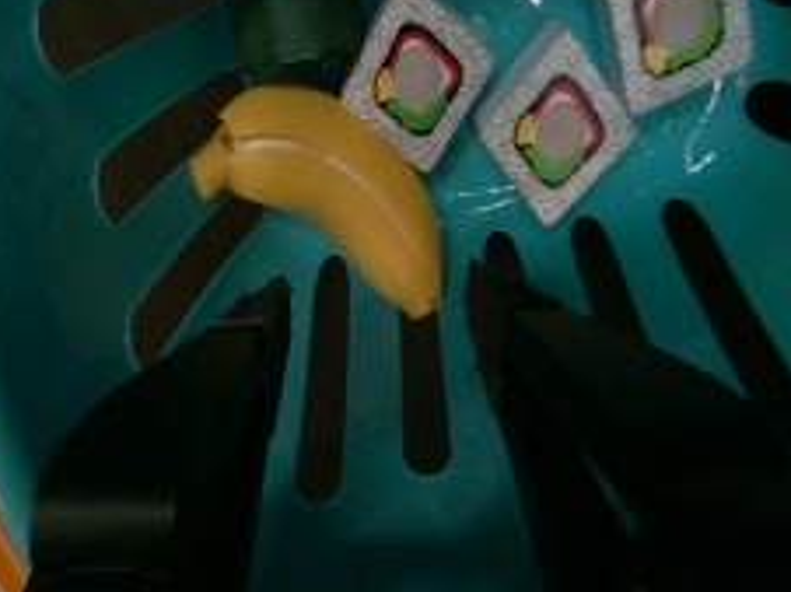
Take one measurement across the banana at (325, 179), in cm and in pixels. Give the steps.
Physical size: about 8.2 cm
Opposite edges: (222, 120), (438, 244)
Size in pixels = sqrt((438 - 222)^2 + (244 - 120)^2) = 249 px
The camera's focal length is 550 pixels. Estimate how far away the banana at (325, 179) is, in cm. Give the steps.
Distance from the camera = focal length * physical size / size in pixels = 550 * 8.2 / 249 = 18.1 cm
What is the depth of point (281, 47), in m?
0.174
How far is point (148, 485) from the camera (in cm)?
7.2
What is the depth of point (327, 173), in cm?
18.6
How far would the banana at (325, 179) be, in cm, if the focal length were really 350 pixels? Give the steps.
Distance from the camera = focal length * physical size / size in pixels = 350 * 8.2 / 249 = 11.5 cm
